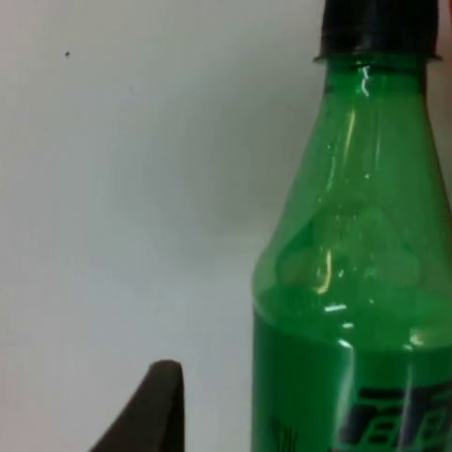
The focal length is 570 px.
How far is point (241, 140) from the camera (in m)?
0.183
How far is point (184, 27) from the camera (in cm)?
17.7
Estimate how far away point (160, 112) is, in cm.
18.2
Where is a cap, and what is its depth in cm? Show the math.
Position in the image: (379, 26)
Opposite edges: (321, 29), (436, 29)
Size in pixels = 436 − 321 = 115 px
Actual size ≈ 2.8 cm
Depth = focal length × actual size / size in pixels = 570 × 2.8 / 115 = 13.9 cm
